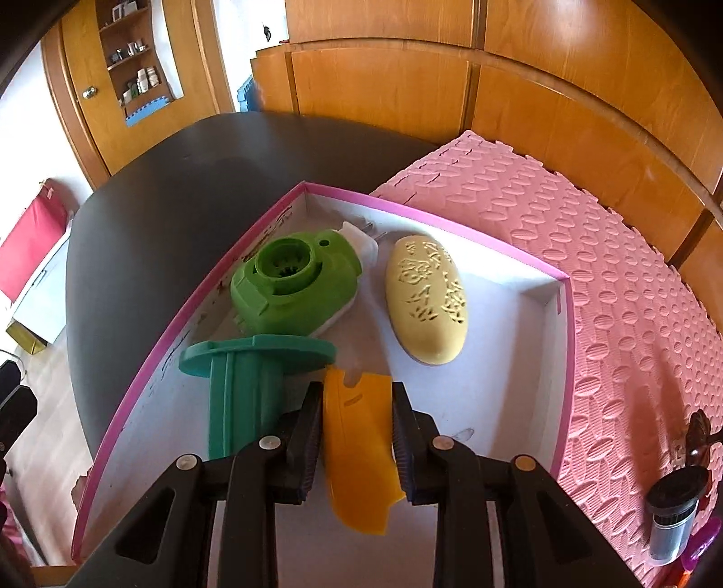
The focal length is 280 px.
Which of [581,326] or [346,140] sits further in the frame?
[346,140]

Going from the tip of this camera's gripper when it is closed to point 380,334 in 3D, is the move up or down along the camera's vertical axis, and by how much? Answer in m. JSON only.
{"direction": "up", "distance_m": 0.027}

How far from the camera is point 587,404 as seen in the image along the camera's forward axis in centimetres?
12.4

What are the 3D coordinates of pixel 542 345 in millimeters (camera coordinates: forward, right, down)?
(140, 113, 18)

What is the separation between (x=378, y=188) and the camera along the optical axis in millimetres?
224

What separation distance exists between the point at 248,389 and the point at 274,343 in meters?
0.021

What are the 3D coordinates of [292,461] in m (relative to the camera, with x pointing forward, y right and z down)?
(0.071, -0.018, 0.042)

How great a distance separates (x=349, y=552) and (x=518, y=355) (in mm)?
136

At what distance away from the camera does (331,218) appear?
0.604 ft

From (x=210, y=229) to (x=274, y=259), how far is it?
17.8 cm

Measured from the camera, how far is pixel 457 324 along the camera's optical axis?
0.124 m

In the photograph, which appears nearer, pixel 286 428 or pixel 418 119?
pixel 286 428

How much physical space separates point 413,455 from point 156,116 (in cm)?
192.4

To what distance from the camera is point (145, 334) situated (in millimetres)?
181

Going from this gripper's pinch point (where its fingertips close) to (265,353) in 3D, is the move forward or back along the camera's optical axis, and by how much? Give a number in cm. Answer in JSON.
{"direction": "back", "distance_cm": 2.3}

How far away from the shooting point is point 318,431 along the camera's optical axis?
0.323 feet

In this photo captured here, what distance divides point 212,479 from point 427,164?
0.298m

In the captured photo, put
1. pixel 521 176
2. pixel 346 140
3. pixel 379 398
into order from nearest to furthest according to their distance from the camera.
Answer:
pixel 379 398, pixel 521 176, pixel 346 140

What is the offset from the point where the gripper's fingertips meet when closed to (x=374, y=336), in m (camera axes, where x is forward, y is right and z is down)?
(0.017, 0.009, -0.025)

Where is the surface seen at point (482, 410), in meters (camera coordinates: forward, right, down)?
(0.125, 0.064, 0.048)

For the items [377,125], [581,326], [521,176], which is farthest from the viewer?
[377,125]

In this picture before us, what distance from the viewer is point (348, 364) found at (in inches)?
5.47

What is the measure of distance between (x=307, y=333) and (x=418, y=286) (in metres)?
0.057

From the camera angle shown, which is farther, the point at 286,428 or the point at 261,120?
the point at 261,120

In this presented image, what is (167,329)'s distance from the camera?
0.391ft

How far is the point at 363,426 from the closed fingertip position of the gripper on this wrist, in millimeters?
29

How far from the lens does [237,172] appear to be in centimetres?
32.4
